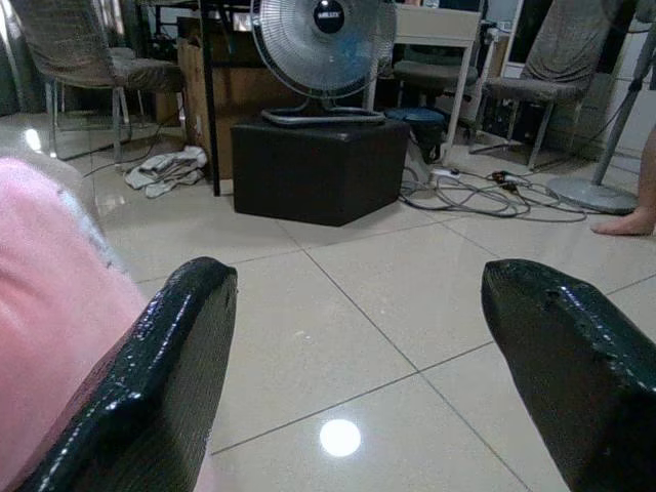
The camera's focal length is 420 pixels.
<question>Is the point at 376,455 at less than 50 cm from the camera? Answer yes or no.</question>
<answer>no</answer>
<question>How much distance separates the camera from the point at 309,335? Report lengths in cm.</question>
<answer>Roughly 87.6 cm from the viewpoint.</answer>
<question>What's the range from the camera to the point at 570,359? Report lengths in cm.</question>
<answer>Around 7.0 cm.</answer>
